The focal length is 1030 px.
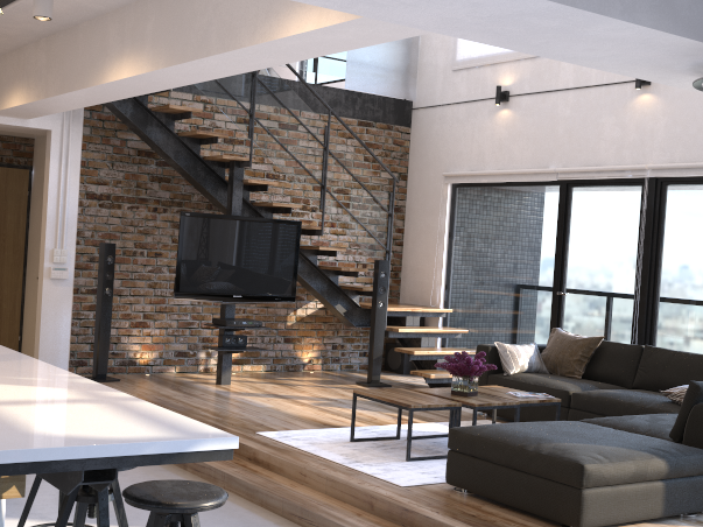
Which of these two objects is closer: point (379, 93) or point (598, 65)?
point (598, 65)

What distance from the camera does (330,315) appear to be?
35.6 ft

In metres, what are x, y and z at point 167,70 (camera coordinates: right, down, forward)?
(-1.04, -1.09, 5.85)

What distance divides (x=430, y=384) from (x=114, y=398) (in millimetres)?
6658

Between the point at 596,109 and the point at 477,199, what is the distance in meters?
1.76

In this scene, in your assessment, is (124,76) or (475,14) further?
(124,76)

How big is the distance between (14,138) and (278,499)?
6371 mm

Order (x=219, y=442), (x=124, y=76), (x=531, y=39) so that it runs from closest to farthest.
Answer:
1. (x=219, y=442)
2. (x=531, y=39)
3. (x=124, y=76)

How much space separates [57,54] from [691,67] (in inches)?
189

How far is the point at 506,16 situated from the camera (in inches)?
130

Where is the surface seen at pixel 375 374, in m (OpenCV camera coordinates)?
(0.23, 1.06, 9.85)

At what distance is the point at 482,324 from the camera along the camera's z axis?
406 inches

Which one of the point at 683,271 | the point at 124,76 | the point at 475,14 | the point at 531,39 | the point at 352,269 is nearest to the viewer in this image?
the point at 475,14

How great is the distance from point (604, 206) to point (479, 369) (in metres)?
2.92

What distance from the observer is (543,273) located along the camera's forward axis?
31.7ft

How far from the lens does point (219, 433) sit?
10.1ft

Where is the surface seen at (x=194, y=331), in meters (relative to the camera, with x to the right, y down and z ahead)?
(-1.51, 0.66, 9.95)

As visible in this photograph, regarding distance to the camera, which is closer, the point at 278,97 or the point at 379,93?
the point at 278,97

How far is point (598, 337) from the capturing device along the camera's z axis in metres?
8.30

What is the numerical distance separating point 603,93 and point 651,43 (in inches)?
224

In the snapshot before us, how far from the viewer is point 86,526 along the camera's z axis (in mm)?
4626

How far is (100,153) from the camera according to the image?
9.34 meters

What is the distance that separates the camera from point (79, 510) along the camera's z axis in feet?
13.3
